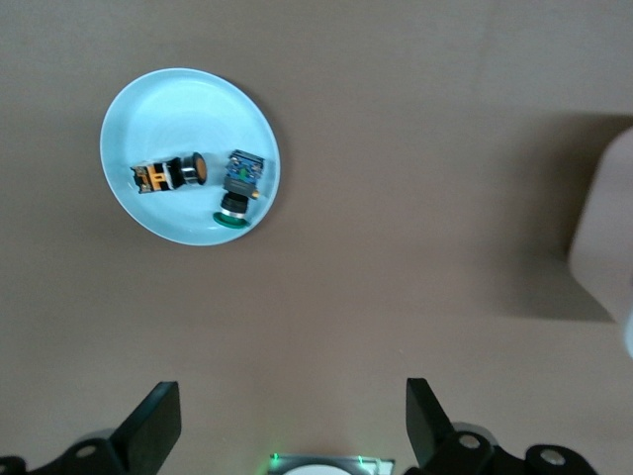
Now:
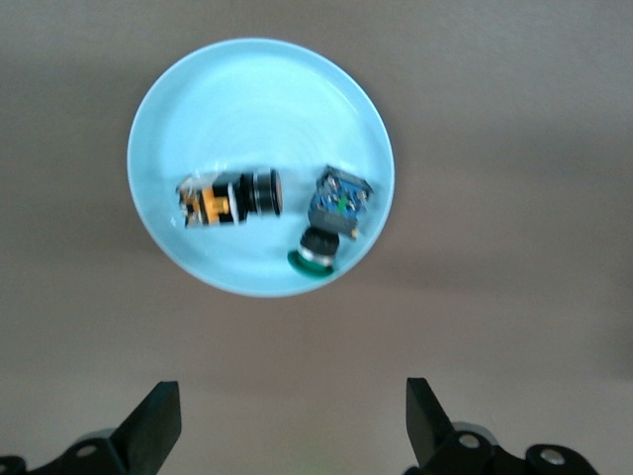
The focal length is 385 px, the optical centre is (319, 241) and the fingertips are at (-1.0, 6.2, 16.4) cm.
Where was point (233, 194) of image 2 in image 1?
[167, 169]
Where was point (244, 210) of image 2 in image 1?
[177, 181]
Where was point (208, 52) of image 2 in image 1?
[145, 79]
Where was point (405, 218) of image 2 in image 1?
[296, 187]
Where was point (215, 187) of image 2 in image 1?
[155, 164]
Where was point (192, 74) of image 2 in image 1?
[139, 94]
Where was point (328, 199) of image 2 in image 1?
[233, 170]
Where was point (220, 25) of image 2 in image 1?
[153, 62]
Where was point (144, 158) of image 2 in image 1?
[113, 151]
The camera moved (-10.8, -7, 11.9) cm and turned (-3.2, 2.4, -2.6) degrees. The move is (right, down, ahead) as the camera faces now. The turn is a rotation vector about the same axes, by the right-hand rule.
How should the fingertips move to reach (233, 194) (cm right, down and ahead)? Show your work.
In image 1: (167, 169)
Lens distortion: small
With the camera's turn undone = (167, 169) rotated by (3.2, -2.4, 2.6) degrees = (150, 138)
Shift in x = 150 - 233 = -83 px
Pixels from centre = 150 - 319 = -169 px
Depth = (focal length · move right - pixels from centre · move ahead) / shift = (385 · (-10.8) - (-169) · 11.9) / (-83) = (-4158 - (-2011.1)) / (-83) = -2146.9 / (-83) = 25.9 cm
Right of the camera = (x - centre x) · depth / focal length = (233 - 319) · 25.9 / 385 = -5.8 cm
Down from the camera = (y - centre y) · depth / focal length = (194 - 241) · 25.9 / 385 = -3.2 cm
Offset = (right, down, depth) - fingertips = (-5.8, -3.2, 25.9) - (-1.0, 6.2, 16.4) = (-4.8, -9.4, 9.5) cm
Would closing now pinch that exact spot? no
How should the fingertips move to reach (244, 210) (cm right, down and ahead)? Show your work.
In image 1: (177, 181)
Lens distortion: small
With the camera's turn undone = (177, 181) rotated by (3.2, -2.4, 2.6) degrees = (160, 151)
Shift in x = 160 - 244 = -84 px
Pixels from centre = 160 - 319 = -159 px
Depth = (focal length · move right - pixels from centre · move ahead) / shift = (385 · (-10.8) - (-159) · 11.9) / (-84) = (-4158 - (-1892.1)) / (-84) = -2265.9 / (-84) = 27.0 cm
Right of the camera = (x - centre x) · depth / focal length = (244 - 319) · 27.0 / 385 = -5.3 cm
Down from the camera = (y - centre y) · depth / focal length = (210 - 241) · 27.0 / 385 = -2.2 cm
Offset = (right, down, depth) - fingertips = (-5.3, -2.2, 27.0) - (-1.0, 6.2, 16.4) = (-4.3, -8.4, 10.6) cm
Would closing now pinch that exact spot? no
